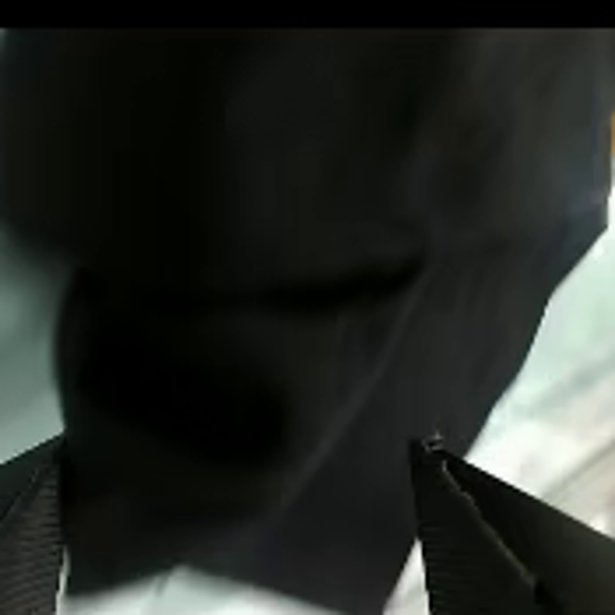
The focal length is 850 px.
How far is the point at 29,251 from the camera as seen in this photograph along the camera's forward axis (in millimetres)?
164

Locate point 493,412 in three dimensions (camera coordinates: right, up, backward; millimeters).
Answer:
(73, -42, -336)

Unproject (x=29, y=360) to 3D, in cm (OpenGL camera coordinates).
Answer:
(-5.7, -1.1, -17.2)

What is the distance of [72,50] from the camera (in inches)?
6.19

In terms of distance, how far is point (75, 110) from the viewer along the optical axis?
0.162 metres

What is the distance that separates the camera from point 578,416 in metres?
0.407

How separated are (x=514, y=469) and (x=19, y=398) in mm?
256

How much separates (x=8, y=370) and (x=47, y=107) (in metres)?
0.053

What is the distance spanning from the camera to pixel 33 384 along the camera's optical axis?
17.4 cm

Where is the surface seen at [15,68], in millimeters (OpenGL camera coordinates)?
(-52, 43, -151)

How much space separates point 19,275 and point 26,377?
0.074ft

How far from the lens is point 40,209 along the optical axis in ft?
0.535

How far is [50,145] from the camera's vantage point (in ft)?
0.526

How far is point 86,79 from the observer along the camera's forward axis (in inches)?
6.36

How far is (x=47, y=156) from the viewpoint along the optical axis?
16.1 cm

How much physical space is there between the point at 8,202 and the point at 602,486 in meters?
0.398
